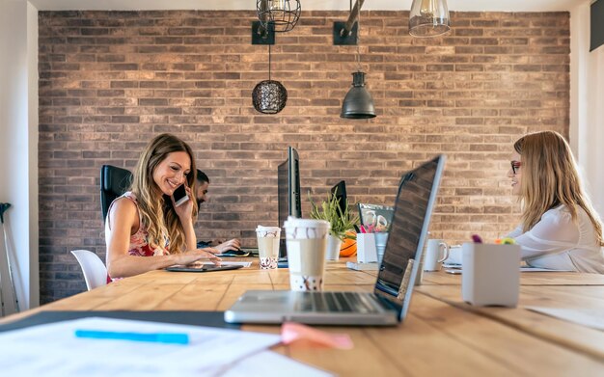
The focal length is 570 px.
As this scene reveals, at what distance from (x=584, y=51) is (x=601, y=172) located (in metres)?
1.06

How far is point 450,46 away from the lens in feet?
16.4

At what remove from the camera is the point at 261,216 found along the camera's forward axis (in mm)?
4914

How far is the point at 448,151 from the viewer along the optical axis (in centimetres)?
497

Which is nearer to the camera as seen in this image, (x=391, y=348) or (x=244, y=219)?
(x=391, y=348)

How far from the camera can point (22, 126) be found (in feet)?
15.8

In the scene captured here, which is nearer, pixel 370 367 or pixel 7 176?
pixel 370 367

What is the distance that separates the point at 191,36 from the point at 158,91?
561 millimetres

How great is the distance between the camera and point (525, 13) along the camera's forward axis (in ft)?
16.5

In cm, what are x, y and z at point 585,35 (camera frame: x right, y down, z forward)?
(243, -132, 488)

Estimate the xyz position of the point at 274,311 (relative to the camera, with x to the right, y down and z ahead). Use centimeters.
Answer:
(-4, 17, 77)

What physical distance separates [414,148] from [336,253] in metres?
2.67

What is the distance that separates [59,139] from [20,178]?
46 centimetres

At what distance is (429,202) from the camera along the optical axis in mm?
798

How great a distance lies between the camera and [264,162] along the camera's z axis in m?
4.93

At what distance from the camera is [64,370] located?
0.51 m

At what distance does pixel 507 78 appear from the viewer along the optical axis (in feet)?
16.4

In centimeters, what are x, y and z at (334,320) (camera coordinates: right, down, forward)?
(4, 18, 75)

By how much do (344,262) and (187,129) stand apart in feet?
9.71

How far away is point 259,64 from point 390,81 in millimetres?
1157
